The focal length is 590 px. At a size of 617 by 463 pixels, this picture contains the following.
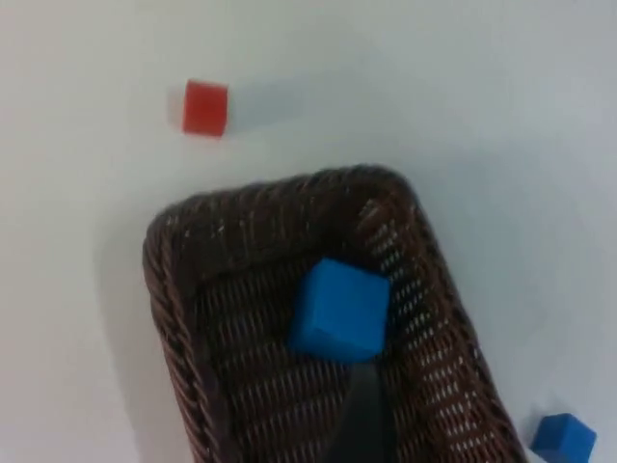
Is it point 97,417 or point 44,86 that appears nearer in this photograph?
point 97,417

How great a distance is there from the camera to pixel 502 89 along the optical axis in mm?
560

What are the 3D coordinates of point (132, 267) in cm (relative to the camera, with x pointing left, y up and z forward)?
(12.1, -1.7, 40.1)

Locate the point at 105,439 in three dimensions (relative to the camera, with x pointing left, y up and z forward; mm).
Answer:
(126, -120, 363)

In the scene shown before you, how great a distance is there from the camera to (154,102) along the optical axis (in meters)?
0.445

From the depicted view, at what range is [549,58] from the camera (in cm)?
59.4

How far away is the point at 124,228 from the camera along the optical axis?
40.8 centimetres

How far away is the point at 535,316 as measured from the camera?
48.6cm

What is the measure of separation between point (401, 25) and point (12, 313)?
403 millimetres

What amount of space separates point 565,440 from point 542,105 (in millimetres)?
309

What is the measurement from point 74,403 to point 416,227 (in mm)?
245

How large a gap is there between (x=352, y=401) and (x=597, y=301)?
0.476 metres

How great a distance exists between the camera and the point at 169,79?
45.5 centimetres

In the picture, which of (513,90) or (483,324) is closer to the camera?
(483,324)

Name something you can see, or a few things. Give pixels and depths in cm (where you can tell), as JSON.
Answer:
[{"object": "smaller blue block", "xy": [561, 439], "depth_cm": 42.7}, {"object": "basket", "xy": [184, 281]}, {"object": "counter", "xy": [463, 105], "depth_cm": 53.9}, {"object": "big blue cube", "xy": [339, 310], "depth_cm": 36.4}, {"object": "red block", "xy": [204, 107], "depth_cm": 42.3}]

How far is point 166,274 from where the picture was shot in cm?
33.7

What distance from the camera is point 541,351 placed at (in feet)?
1.564

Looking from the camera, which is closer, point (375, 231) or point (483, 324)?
point (375, 231)
